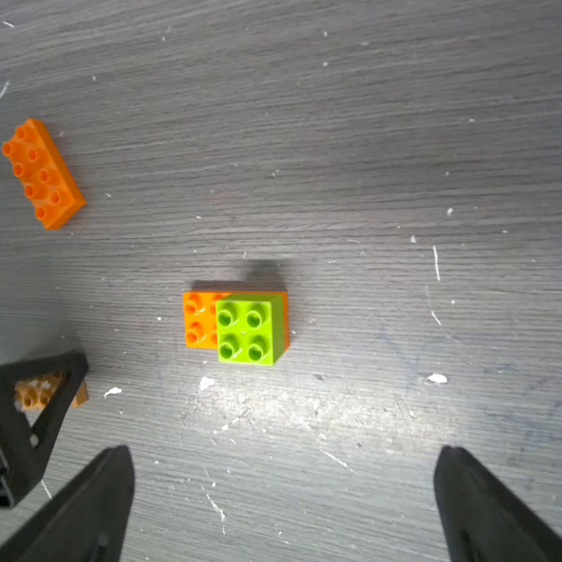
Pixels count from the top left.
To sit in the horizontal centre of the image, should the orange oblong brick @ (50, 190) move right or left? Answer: right
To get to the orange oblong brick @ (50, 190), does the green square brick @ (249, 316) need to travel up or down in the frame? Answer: up
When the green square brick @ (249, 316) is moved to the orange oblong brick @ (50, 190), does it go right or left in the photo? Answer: left
